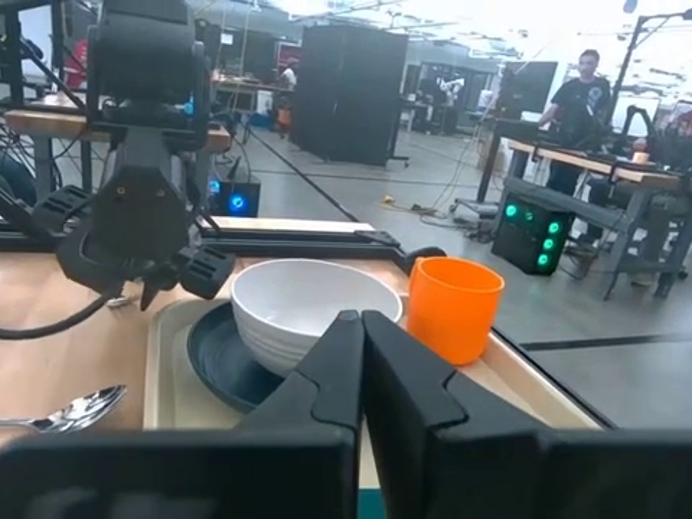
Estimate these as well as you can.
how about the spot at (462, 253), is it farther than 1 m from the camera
yes

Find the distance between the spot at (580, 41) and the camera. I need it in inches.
168.0 in

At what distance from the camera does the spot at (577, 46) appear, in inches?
168.2 in

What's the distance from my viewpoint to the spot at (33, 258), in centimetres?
56.2 cm

